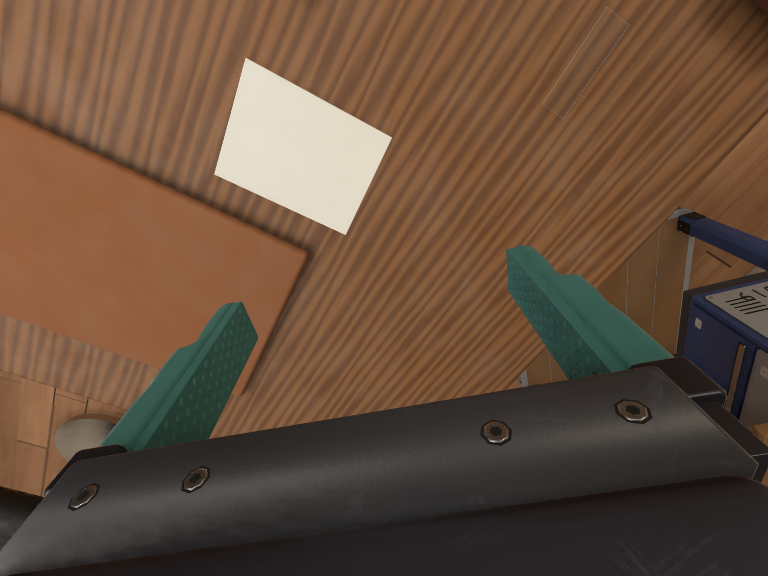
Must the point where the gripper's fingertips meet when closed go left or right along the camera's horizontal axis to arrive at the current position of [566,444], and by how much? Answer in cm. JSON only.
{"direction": "right", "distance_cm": 3.0}

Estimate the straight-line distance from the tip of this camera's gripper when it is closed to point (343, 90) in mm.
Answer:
220

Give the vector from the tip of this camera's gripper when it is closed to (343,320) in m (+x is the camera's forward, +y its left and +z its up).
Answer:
(0.251, 0.042, -0.033)

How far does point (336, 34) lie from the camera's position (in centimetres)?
27.6

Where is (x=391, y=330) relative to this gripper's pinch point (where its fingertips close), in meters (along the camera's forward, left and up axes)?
(0.258, -0.012, -0.045)

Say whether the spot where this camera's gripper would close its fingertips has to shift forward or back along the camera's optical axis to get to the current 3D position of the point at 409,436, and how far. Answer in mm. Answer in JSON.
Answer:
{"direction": "back", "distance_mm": 94}

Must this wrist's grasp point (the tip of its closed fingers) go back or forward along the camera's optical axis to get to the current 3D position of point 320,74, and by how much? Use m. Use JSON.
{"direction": "forward", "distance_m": 0.136}

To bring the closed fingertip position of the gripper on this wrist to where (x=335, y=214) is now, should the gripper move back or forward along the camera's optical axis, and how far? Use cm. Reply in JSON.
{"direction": "forward", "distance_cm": 19.0}

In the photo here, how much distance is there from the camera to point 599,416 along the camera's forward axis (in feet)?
0.181

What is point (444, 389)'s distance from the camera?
45.6 cm

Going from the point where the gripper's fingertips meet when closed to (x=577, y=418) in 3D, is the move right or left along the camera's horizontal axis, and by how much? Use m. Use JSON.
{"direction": "right", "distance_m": 0.034}

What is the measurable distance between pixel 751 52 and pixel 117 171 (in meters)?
0.531

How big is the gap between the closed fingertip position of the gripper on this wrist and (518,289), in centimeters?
5.7

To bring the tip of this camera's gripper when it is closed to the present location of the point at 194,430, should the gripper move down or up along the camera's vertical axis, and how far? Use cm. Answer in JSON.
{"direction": "down", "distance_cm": 3.9}

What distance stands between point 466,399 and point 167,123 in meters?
0.351

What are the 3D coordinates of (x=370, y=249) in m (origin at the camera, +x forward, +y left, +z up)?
(0.363, 0.014, 0.039)

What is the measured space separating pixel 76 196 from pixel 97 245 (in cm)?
4.7

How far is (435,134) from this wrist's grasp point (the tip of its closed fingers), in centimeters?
21.5

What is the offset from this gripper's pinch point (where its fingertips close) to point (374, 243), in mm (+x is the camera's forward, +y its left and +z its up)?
(207, 6, 48)

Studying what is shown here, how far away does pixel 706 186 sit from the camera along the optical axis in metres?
1.152
